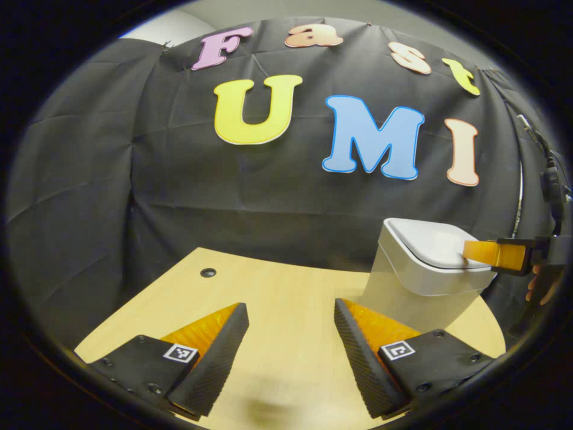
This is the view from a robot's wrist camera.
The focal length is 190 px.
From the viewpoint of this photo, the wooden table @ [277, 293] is 79.0 centimeters away.
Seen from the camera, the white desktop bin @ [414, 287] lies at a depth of 30.2 centimeters.
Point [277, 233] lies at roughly 104.2 centimeters from the camera.
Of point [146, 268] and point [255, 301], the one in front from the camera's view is point [255, 301].
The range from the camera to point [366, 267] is 101.6 centimeters.
